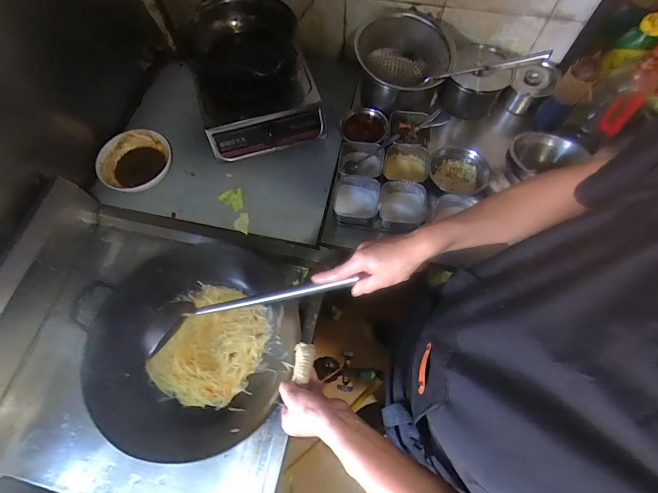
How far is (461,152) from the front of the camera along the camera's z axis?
2.832ft

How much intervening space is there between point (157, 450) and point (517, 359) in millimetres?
564

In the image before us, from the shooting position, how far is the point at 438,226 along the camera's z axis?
471 millimetres

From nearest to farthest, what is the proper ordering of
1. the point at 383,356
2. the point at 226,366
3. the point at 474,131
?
the point at 226,366, the point at 474,131, the point at 383,356

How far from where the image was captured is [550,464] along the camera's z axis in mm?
263

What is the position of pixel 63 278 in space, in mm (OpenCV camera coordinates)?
(-606, 74, 789)

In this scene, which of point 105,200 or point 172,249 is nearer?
point 172,249

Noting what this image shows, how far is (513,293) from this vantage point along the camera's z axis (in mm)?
357

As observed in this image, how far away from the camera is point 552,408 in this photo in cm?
26.7

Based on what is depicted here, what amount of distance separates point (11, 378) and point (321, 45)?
3.914 feet

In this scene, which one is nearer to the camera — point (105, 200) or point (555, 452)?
point (555, 452)

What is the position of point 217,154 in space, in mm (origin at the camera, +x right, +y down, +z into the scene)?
(-287, -235, 885)

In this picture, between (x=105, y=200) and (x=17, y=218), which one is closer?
(x=17, y=218)

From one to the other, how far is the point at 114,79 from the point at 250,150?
0.558 m

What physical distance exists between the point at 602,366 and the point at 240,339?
0.619 meters

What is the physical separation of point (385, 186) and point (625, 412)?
66.6cm

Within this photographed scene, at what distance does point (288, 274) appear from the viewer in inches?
31.60

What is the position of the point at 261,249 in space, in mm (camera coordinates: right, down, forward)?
(-158, 7, 813)

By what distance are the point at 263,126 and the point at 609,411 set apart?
832 mm

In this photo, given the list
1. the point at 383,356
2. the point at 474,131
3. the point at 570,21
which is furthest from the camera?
the point at 383,356

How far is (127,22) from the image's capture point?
3.202 ft

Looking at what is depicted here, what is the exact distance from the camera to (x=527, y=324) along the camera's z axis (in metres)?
0.318

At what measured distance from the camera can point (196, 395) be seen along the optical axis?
2.226ft
